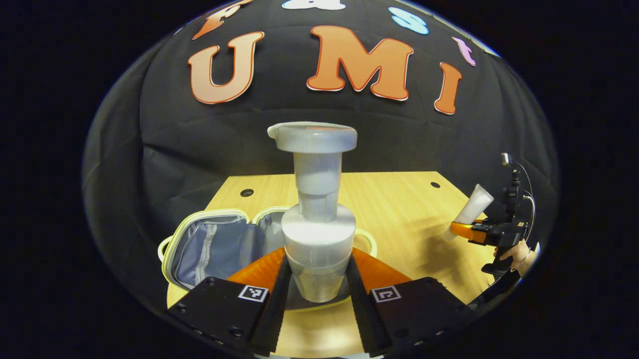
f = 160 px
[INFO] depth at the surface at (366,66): 14.8 inches
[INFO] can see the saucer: no
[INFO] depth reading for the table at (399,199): 23.0 inches
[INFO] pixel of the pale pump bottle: (317,214)
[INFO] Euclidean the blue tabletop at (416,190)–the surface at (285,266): no blue tabletop in view
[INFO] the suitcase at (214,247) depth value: 12.7 inches
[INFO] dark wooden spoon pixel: no dark wooden spoon in view
